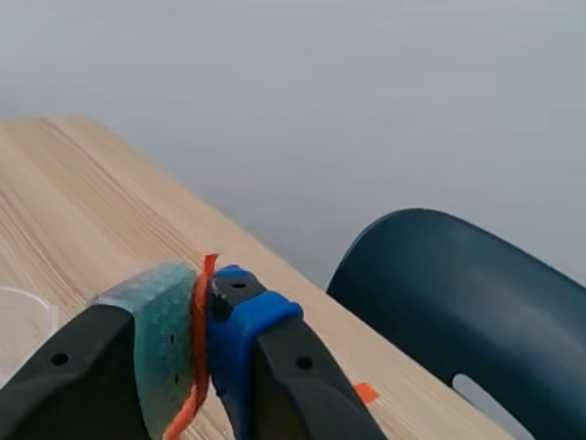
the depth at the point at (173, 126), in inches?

43.8 inches.

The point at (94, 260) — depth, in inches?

About 23.5 inches.

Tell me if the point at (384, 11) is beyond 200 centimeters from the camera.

No

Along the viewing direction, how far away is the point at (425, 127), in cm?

Approximately 105.9 centimeters.

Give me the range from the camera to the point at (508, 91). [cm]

101.6 centimeters or so.

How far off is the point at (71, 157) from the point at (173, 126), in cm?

Estimated: 33.7 centimeters.

